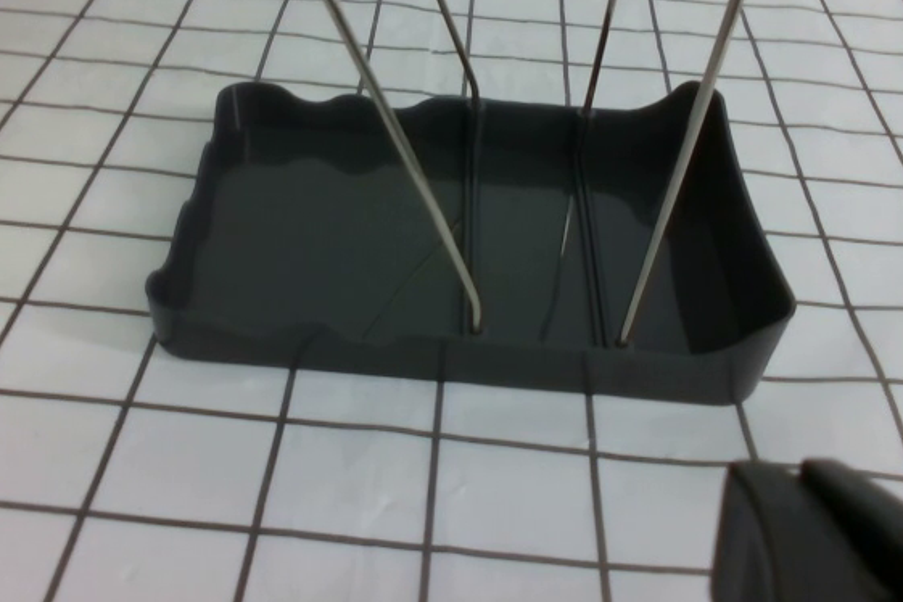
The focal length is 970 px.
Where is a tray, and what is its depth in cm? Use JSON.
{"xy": [295, 206], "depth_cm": 37.6}
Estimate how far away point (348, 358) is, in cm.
30.4
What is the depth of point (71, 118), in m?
0.42
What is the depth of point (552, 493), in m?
0.28
